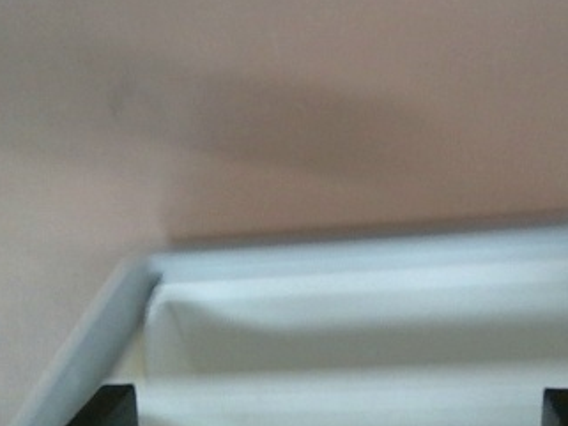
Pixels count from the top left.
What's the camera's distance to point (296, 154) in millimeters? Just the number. 302
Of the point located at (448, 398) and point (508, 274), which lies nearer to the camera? point located at (448, 398)
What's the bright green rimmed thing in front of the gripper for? Can't tell its use, but it's white, not green.
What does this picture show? A blurry close view of the corner of a white, rimmed, open object next to a plain tan surface, with dark gripper tips at the bottom edge.
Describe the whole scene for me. A blurry close-up shows the corner of a white, open container-like object with a raised rim against a plain pinkish-tan surface. Soft shadows fall on the surface and inside the white object. Dark gripper tips poke in at the bottom left and bottom right edges.
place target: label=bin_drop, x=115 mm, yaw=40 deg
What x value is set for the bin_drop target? 115 mm
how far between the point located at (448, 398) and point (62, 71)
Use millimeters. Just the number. 208
